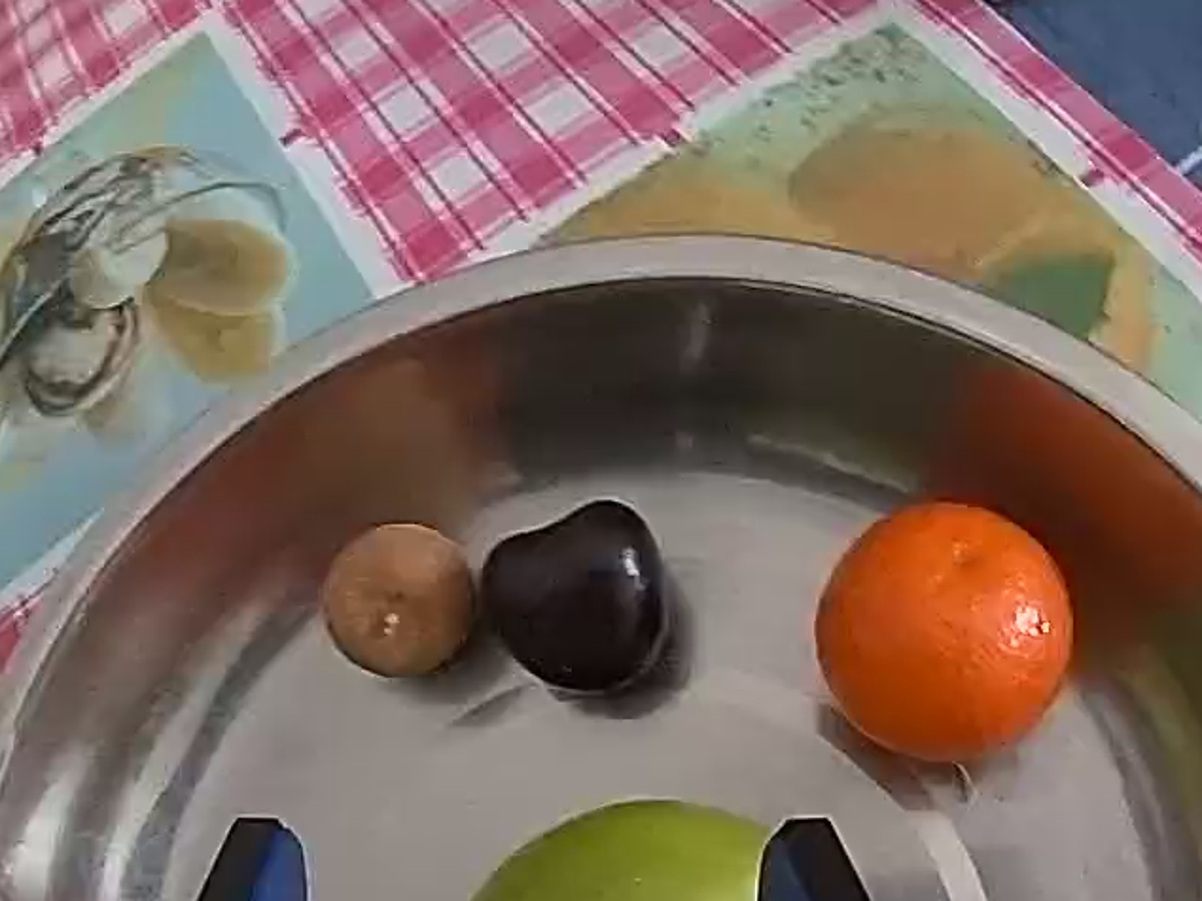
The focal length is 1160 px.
In the frame, is the bowl at [1195, 877] to the right or to the left of the brown fruit at [396, 595]? right
In the wrist camera image, which vertical direction is the bowl at [1195, 877] from the brown fruit at [396, 595]? Reply with down or up. down
Suppose the fingers open to 1 cm. Is the brown fruit at [396, 595] too wide to slip between them? Yes.
